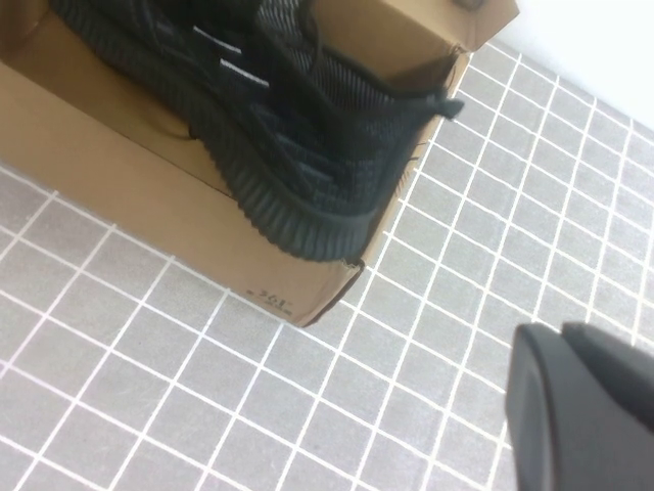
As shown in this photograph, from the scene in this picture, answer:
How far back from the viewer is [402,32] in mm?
466

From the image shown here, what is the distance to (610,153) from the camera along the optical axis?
65.8cm

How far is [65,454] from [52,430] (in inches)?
0.69

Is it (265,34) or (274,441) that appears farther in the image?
(274,441)

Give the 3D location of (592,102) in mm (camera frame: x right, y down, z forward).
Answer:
(302, -165, 684)

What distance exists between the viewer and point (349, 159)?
1.037 feet

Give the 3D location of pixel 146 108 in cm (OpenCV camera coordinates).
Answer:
(-13.8, -11.6, 49.8)

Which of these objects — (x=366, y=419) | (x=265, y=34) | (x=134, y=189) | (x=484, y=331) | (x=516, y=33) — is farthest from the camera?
(x=516, y=33)

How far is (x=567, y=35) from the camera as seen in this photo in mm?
653

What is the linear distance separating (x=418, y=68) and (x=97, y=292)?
0.29 meters

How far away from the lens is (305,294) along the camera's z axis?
0.41 m

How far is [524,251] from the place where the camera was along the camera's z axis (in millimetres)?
567

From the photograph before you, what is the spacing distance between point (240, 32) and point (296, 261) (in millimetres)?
135

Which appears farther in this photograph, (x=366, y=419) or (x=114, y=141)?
(x=366, y=419)

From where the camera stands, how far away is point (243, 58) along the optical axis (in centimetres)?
32.2

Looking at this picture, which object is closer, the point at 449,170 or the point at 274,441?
the point at 274,441

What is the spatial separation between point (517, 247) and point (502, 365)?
118mm

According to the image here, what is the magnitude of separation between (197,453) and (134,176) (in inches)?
7.29

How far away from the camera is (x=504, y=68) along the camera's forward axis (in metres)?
0.67

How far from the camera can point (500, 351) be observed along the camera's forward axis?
0.51m

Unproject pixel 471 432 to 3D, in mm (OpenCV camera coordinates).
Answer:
(118, 138, 475)

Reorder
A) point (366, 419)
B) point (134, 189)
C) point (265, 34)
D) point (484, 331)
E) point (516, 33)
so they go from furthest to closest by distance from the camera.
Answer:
point (516, 33) > point (484, 331) > point (366, 419) > point (134, 189) > point (265, 34)

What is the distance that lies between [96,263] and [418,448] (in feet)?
0.89
